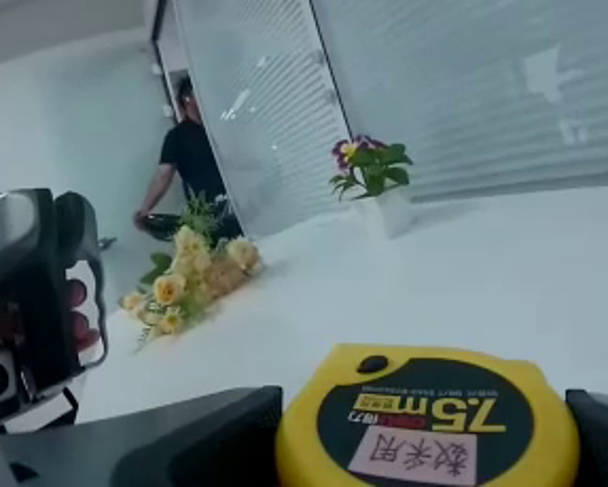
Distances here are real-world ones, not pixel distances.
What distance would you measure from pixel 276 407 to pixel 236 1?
122.9cm

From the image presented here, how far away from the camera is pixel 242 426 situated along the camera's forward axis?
0.087 meters

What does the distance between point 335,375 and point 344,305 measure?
0.192 m

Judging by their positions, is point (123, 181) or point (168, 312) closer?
point (168, 312)

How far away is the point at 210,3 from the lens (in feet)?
3.741

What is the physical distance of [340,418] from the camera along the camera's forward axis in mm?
87

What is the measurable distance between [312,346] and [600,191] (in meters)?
0.366

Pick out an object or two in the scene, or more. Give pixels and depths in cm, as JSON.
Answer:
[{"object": "tape measure", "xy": [422, 460], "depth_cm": 6.8}]

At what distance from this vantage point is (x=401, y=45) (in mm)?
506

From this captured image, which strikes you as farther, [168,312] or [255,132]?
[255,132]

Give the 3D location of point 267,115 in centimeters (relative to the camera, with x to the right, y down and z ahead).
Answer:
(-12.9, -40.7, 102.9)

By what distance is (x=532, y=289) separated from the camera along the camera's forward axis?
0.599ft

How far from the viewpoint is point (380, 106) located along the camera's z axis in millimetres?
610

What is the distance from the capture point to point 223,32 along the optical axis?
1116mm

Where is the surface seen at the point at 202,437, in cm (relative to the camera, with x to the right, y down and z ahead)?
(-2.9, 5.0, 8.2)

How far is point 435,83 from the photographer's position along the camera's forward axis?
478mm

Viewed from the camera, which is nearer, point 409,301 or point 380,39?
point 409,301

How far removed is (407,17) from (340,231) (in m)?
0.409
